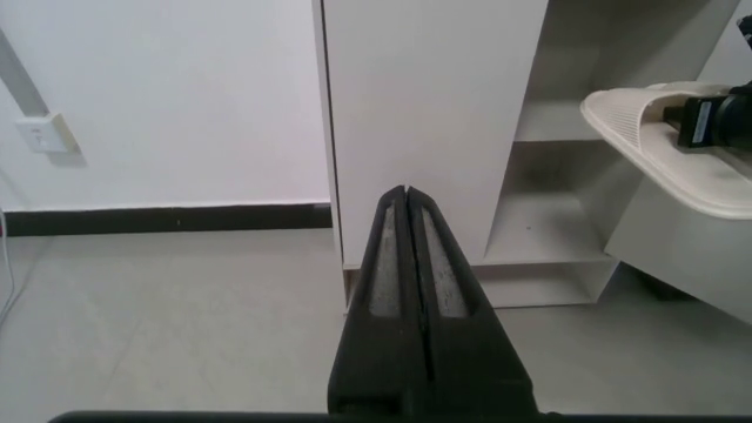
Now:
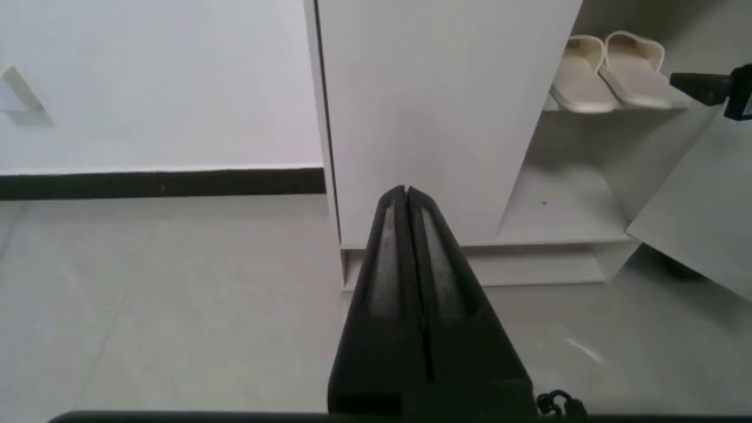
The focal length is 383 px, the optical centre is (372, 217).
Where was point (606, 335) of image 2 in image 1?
[596, 352]
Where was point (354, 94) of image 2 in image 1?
[355, 125]
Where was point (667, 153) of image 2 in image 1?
[629, 177]
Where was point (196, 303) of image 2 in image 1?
[206, 326]
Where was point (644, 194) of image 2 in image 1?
[615, 215]
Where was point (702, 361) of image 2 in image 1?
[688, 375]
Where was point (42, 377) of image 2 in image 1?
[57, 397]
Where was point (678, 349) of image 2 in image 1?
[665, 364]
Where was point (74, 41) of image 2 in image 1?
[115, 92]
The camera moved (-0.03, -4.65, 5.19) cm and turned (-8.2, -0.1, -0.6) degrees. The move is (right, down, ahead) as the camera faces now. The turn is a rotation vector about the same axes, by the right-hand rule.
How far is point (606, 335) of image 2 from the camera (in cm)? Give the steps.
Same point in image 1: (596, 352)
Lens distortion: small
Corrected for the turn = (596, 352) rotated by (8.2, 0.1, 0.6) degrees = (587, 295)
Parallax in y = 295 - 335 = -40 px
Pixels from centre = 295 - 217 = 78 px
Depth = (focal length × move down - pixels from centre × move ahead) / parallax = (383 × (-4.65) - 78 × 5.19) / (-40) = (-1780.95 - 404.82) / (-40) = -2185.77 / (-40) = 54.6 cm
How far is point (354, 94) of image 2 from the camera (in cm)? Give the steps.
Same point in image 1: (355, 125)
Lens distortion: small
Corrected for the turn = (355, 125) rotated by (8.2, 0.1, 0.6) degrees = (356, 64)
Parallax in y = 64 - 94 = -30 px
Pixels from centre = 64 - 217 = -153 px
Depth = (focal length × move down - pixels from centre × move ahead) / parallax = (383 × (-4.65) - (-153) × 5.19) / (-30) = (-1780.95 - (-794.07)) / (-30) = -986.88 / (-30) = 32.9 cm
